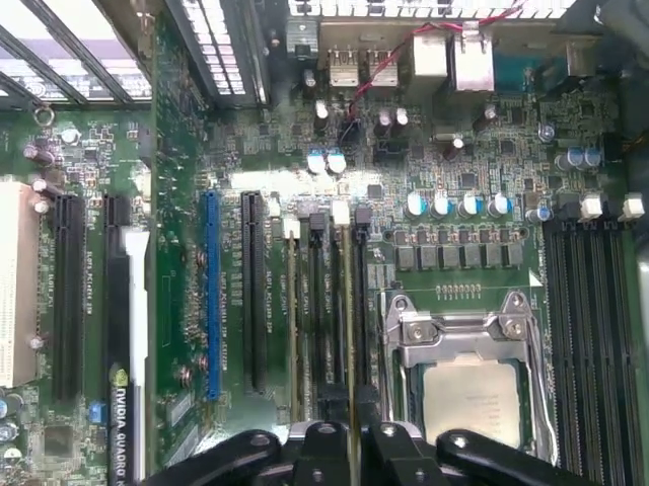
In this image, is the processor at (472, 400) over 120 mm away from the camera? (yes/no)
Yes.
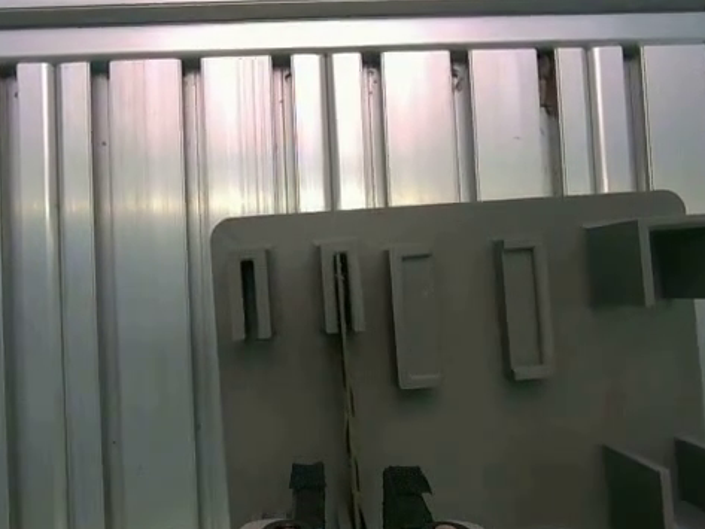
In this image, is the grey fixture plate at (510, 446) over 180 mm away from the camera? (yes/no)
Yes.
